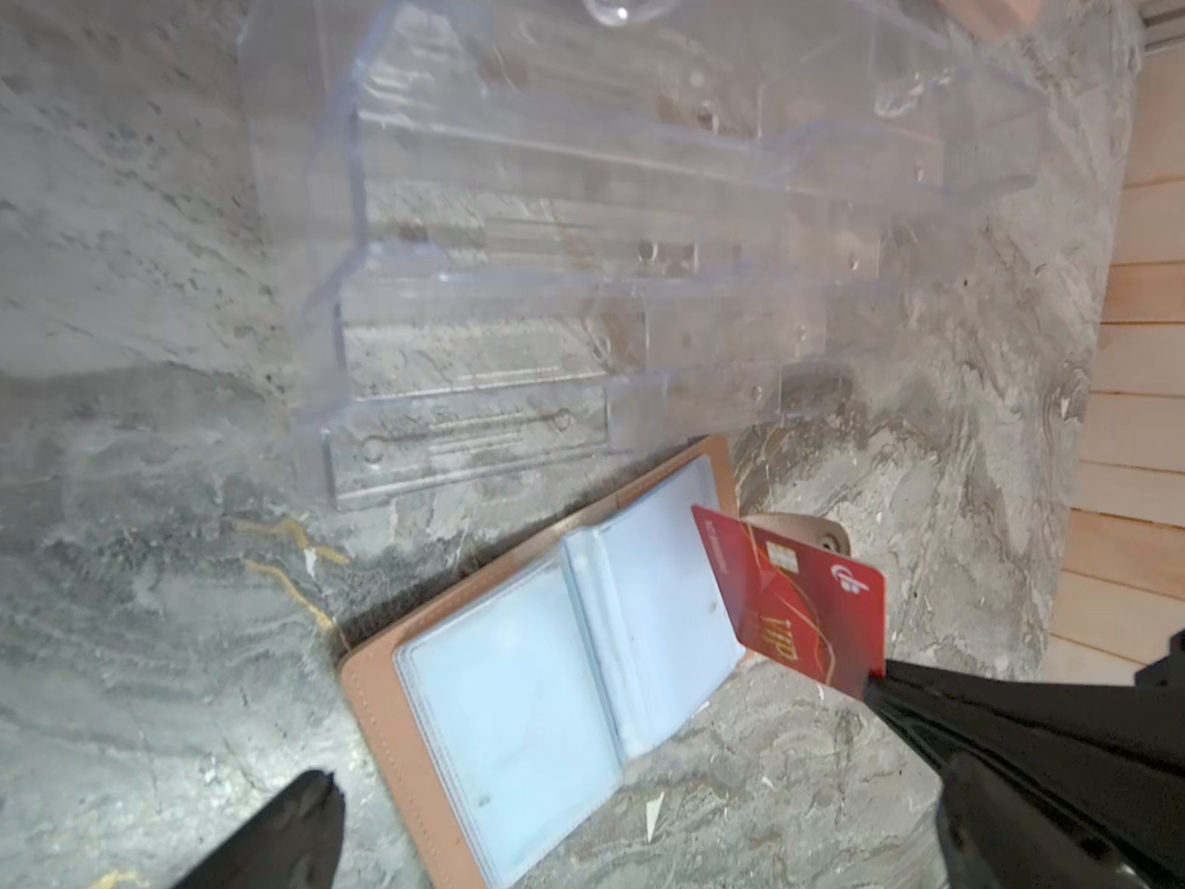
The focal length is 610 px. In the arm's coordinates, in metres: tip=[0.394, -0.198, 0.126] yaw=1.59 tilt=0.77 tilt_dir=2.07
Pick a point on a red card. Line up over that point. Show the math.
Red card: pixel (807, 600)
Spot straight below the gripper: (396, 589)
Gap right in the image: about 0.114 m
Gap up in the image: about -0.015 m
Image right, in the arm's axes = (cos(yaw), sin(yaw)) = (cos(1.59), sin(1.59)) = (-0.019, 1.000)
Image up, in the arm's axes = (-sin(yaw), cos(yaw)) = (-1.000, -0.019)
Move = gap right * image right + gap up * image up = 0.114 * (-0.019, 1.000) + (-0.015) * (-1.000, -0.019) = (0.013, 0.114) m
Target = tip + move = (0.394, -0.198) + (0.013, 0.114) = (0.407, -0.084) m
Length of the move = sqrt(0.013^2 + 0.114^2) = 0.115 m
Lined up to begin with (within 0.02 m)? 0.115 >= 0.02, so no
